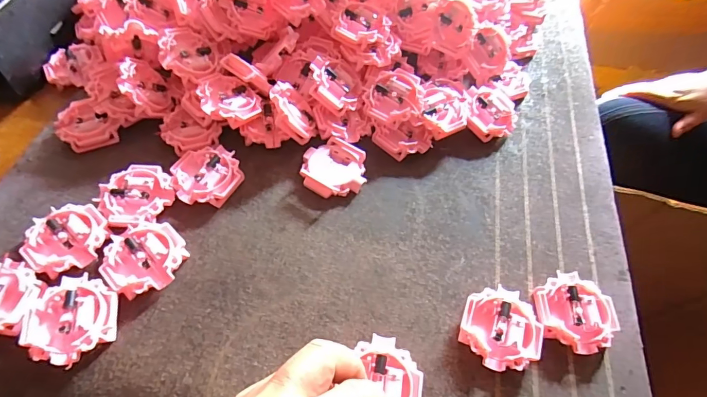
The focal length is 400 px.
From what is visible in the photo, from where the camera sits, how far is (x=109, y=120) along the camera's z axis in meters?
0.342

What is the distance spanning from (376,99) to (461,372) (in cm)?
22.9

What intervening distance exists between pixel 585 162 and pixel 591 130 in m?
0.045

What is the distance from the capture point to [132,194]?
0.308 m

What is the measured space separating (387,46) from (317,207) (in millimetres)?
163

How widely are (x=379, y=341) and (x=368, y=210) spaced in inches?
4.16

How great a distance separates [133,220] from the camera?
0.970 ft

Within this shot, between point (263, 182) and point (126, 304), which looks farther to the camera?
point (263, 182)

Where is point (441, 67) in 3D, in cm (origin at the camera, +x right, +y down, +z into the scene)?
(9.1, -13.5, 41.2)

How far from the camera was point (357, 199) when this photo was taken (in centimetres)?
33.0

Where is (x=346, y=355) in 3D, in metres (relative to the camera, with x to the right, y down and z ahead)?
(-0.004, 0.087, 0.222)

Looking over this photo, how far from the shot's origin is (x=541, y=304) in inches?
11.11

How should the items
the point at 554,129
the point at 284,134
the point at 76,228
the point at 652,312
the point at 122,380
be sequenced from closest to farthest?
the point at 122,380 → the point at 76,228 → the point at 284,134 → the point at 554,129 → the point at 652,312

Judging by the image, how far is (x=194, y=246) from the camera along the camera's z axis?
0.300 m

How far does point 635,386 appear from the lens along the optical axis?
267 mm

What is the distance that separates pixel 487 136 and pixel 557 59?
0.165 m

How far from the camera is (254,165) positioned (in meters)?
0.343

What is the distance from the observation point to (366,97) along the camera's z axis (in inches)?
13.98

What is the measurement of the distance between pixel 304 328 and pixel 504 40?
33.4 cm

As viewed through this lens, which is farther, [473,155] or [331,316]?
[473,155]

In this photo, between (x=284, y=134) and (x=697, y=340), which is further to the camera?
(x=697, y=340)

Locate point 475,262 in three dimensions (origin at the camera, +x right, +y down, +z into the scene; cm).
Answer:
(9.4, 4.9, 30.8)

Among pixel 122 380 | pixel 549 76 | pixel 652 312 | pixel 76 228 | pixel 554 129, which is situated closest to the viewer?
pixel 122 380
